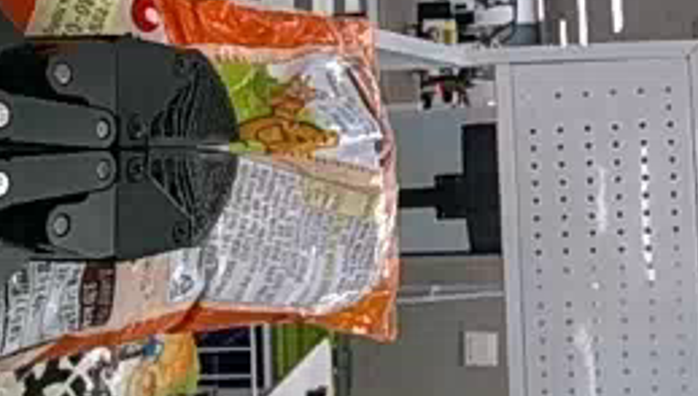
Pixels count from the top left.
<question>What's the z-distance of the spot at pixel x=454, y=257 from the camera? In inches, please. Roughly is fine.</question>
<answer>87 inches</answer>
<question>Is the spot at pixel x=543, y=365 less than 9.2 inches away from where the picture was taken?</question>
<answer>No</answer>
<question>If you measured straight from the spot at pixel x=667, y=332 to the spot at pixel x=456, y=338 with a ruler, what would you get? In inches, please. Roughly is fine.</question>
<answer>68 inches</answer>
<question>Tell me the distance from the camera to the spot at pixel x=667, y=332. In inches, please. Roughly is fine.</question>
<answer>20 inches</answer>
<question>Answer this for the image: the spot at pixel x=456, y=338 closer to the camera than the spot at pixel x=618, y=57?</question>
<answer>No</answer>
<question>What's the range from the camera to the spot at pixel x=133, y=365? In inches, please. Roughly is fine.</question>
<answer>18 inches</answer>
